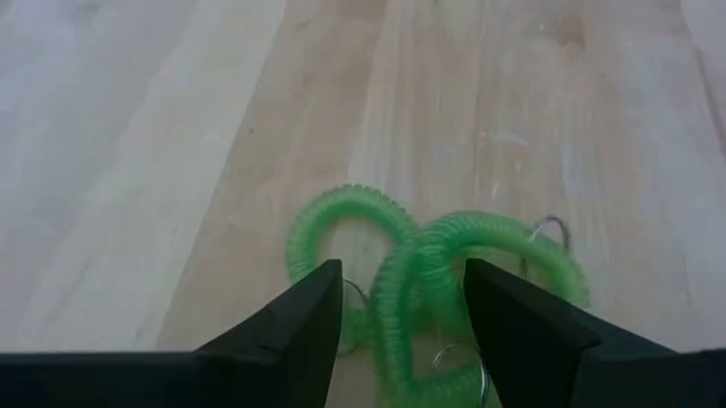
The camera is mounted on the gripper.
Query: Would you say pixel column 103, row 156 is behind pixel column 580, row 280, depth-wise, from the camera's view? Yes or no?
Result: Yes
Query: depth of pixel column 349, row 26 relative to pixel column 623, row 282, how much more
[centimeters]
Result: 4.9 centimetres
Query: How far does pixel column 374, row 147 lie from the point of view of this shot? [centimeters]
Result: 13.5 centimetres
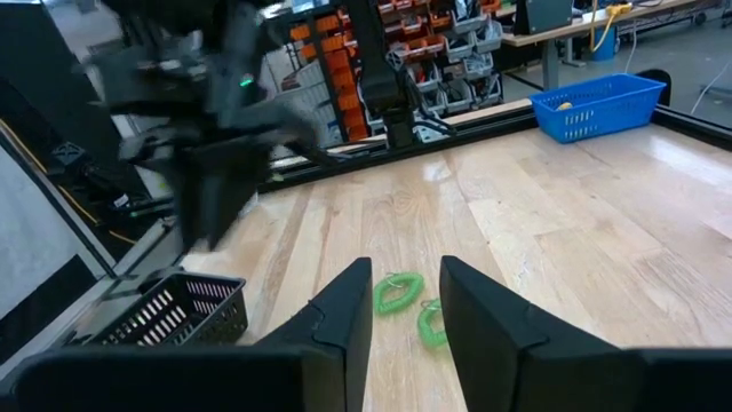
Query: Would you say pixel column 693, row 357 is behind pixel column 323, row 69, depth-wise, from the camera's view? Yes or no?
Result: No
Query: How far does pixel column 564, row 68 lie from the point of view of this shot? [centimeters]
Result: 351.3 centimetres
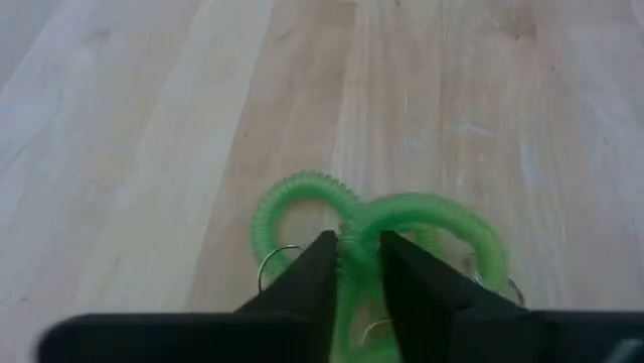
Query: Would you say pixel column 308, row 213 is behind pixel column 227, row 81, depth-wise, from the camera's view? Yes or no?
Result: No
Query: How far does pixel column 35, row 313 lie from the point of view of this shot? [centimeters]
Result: 12.6 centimetres
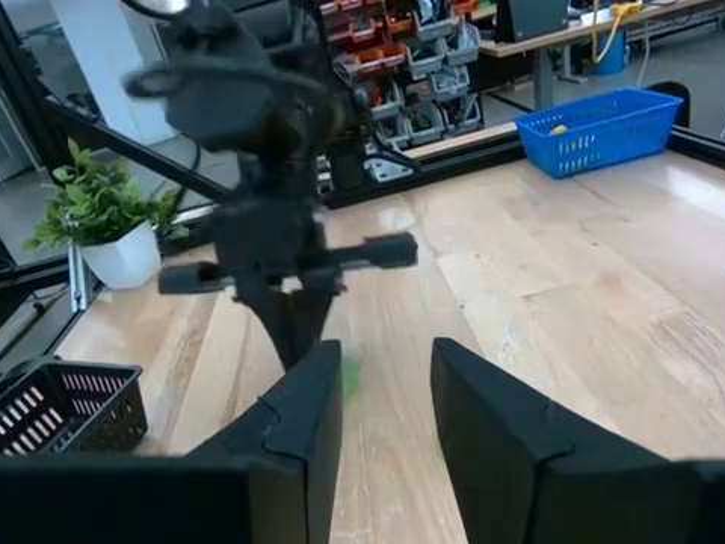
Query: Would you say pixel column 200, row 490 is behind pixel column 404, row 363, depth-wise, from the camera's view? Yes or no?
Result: No
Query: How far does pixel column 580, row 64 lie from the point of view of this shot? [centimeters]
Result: 360.3 centimetres
